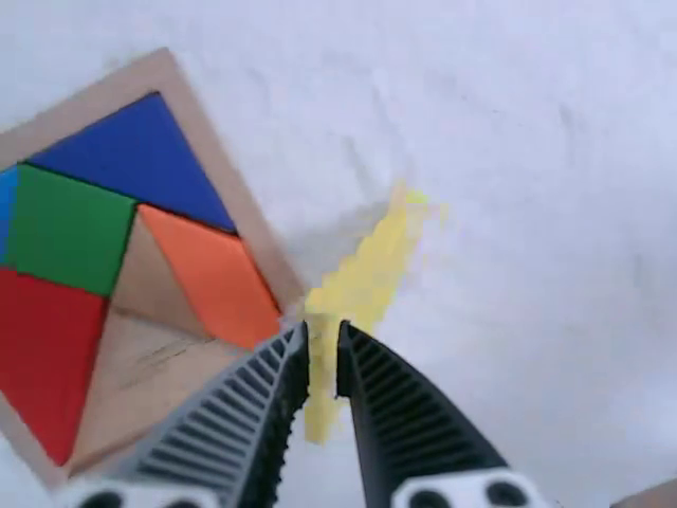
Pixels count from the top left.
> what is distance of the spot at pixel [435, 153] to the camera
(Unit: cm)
16.5 centimeters
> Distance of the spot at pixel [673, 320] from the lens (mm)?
180 millimeters
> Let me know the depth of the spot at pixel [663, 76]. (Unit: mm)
164 millimeters
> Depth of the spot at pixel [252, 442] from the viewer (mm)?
86 millimeters
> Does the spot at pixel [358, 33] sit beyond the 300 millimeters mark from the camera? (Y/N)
N
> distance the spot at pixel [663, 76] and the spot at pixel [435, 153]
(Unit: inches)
3.2 inches
